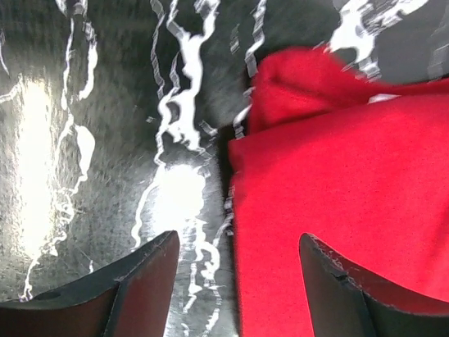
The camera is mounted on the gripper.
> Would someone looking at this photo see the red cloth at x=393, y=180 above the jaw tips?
Yes.
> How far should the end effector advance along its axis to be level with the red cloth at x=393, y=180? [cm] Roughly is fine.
7 cm.
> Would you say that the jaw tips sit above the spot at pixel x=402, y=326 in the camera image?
Yes.
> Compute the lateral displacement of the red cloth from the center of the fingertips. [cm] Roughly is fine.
10 cm right.
